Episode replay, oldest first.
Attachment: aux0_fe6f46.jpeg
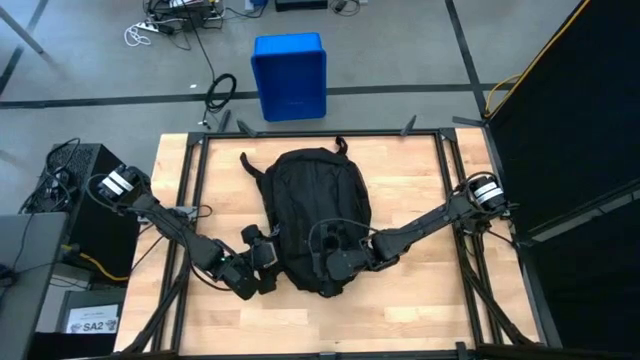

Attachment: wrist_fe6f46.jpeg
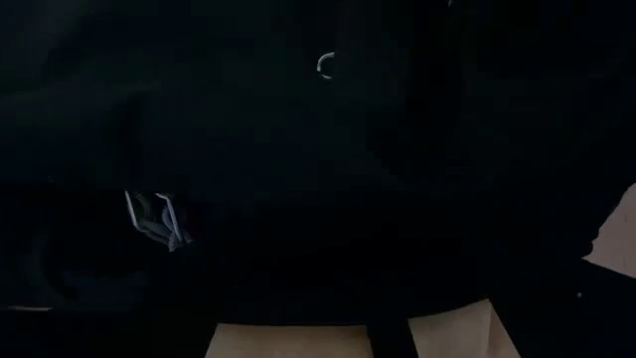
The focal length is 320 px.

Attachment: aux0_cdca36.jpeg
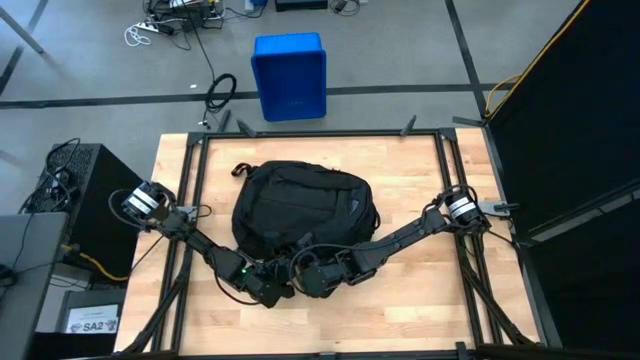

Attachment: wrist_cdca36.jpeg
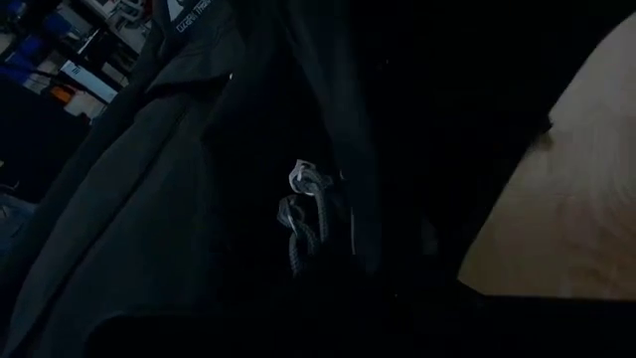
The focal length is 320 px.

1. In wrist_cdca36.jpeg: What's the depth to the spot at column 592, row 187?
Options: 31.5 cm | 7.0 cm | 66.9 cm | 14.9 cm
14.9 cm
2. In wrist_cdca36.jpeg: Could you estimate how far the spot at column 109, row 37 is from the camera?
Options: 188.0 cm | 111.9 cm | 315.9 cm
315.9 cm
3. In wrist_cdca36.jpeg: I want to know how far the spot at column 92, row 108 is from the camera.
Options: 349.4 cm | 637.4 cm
349.4 cm
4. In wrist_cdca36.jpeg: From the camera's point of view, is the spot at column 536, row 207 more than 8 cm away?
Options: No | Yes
Yes
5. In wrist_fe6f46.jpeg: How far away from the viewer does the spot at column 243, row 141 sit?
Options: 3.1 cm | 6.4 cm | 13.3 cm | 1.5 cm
13.3 cm
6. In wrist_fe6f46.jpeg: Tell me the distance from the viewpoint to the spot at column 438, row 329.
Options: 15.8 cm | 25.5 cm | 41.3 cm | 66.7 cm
15.8 cm
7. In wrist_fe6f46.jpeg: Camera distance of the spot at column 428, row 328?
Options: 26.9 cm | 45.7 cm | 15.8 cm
15.8 cm
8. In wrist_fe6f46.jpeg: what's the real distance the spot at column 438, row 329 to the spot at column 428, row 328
0.5 cm
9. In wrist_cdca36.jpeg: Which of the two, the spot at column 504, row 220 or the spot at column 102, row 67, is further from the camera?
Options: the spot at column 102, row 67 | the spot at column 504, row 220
the spot at column 102, row 67
